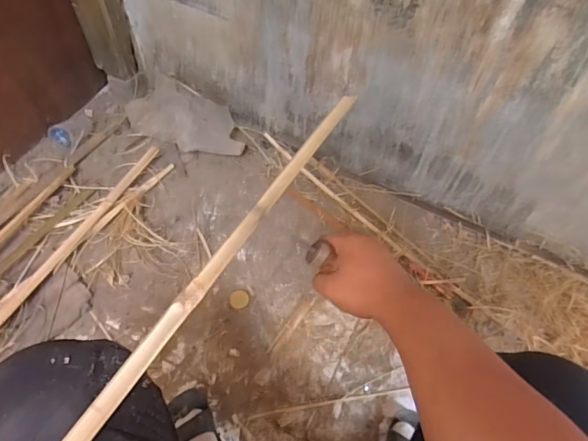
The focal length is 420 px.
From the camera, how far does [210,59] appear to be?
3.290 feet

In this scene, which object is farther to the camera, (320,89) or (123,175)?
(123,175)

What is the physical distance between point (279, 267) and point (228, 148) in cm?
32.2

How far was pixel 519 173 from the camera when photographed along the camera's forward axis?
82.6 centimetres

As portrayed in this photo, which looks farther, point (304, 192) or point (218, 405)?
point (304, 192)

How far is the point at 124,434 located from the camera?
368 mm

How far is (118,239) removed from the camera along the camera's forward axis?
0.889 metres

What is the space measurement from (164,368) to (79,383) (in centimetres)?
41.6

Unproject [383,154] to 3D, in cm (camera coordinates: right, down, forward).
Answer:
(20.4, -15.1, 95.8)

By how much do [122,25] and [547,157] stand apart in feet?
3.237

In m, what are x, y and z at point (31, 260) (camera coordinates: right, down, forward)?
(-0.538, 0.083, 0.860)

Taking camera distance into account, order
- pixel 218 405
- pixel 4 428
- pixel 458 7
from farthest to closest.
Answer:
pixel 218 405 → pixel 458 7 → pixel 4 428

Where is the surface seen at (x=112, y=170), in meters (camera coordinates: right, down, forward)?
(-0.436, -0.120, 1.009)

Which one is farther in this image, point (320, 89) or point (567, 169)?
point (320, 89)

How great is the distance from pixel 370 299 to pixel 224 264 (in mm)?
151

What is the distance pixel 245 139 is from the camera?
1087 mm

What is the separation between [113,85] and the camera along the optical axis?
117.3 cm

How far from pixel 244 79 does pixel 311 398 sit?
0.713m

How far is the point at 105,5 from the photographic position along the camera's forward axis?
95.6cm

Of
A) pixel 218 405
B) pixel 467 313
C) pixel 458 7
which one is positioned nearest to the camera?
pixel 458 7

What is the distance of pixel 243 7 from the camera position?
0.850 m

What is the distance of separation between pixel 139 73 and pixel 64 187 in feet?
1.247

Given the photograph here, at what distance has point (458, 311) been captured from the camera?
2.751 ft
